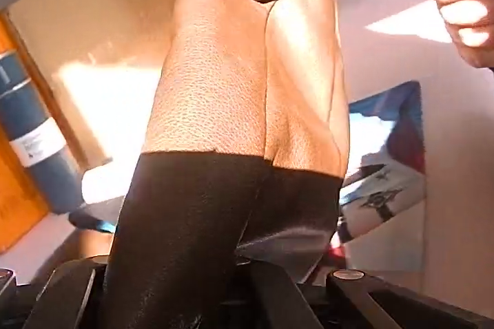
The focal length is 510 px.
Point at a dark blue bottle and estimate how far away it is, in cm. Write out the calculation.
Pixel: (15, 101)
Endpoints: (11, 146), (55, 122)
Size in the image = √((55 - 11)² + (146 - 122)²) = 50 px
Physical size ≈ 6.4 cm
Distance from the camera = focal length × physical size / size in the image = 510 × 6.4 / 50 = 65.3 cm
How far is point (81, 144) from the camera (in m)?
0.72
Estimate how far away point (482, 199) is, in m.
0.28
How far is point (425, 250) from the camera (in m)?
0.26
